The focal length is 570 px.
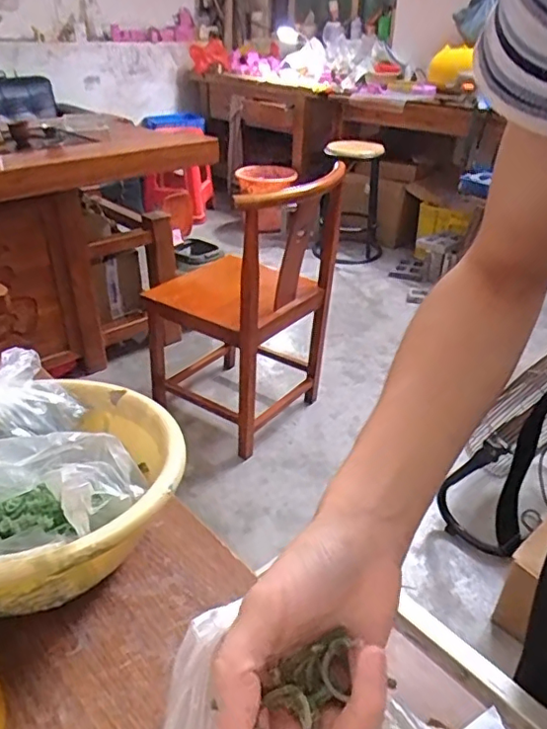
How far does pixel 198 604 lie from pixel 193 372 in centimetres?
153.8

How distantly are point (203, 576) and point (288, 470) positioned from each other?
1230 mm

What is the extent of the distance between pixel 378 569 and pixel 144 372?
1.82 m

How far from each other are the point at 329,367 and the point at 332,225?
696 mm

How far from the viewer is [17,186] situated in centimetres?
154.5

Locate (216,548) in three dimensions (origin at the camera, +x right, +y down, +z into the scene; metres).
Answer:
(-0.045, 0.146, 0.450)

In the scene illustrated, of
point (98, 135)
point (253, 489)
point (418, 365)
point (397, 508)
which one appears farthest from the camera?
point (98, 135)

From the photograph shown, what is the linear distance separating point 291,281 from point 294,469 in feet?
1.78

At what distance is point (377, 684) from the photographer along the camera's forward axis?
0.23 m

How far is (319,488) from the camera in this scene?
159.0cm

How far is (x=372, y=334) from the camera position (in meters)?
2.28

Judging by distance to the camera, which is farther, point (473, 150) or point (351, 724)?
point (473, 150)

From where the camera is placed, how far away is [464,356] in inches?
13.05

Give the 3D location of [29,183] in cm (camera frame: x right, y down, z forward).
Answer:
(-66.6, -49.4, 155.4)

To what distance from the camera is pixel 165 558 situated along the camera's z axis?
442 millimetres

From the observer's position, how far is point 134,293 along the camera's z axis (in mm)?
2135

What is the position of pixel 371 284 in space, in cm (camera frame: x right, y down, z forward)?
(46.9, -38.0, 272.3)

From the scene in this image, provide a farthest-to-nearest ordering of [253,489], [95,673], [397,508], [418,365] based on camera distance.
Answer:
[253,489]
[95,673]
[418,365]
[397,508]

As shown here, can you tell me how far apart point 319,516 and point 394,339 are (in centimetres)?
202.5

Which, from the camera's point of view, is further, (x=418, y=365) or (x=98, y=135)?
(x=98, y=135)

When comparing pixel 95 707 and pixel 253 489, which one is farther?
pixel 253 489

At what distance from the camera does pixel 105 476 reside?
1.274 feet

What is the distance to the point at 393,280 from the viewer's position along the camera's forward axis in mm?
2748
